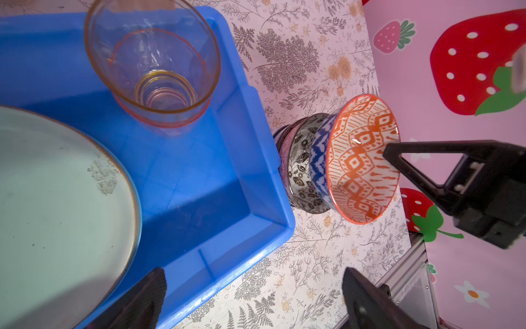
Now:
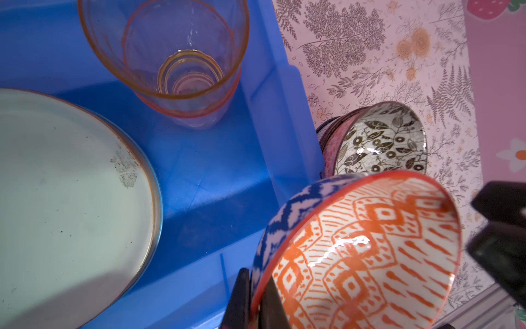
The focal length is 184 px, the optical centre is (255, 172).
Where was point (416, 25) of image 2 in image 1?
[340, 55]
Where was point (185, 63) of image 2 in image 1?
[160, 80]
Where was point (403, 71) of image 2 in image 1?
[334, 89]
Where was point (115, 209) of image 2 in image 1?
[94, 216]
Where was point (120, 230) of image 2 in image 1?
[100, 236]
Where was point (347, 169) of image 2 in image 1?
[298, 165]
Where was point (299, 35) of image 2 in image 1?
[253, 59]
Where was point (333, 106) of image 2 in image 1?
[285, 116]
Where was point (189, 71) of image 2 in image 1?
[162, 87]
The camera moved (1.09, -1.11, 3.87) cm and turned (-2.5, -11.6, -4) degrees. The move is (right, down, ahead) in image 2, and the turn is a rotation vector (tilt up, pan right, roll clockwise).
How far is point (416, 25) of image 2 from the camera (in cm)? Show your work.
Match in image 1: (340, 55)
Lens distortion: small, but non-square pixels can throw off triangulation
Estimated depth: about 31.4 cm
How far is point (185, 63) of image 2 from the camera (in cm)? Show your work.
Match in image 1: (160, 80)
Lens distortion: small, but non-square pixels can throw off triangulation
Estimated depth: about 18.3 cm
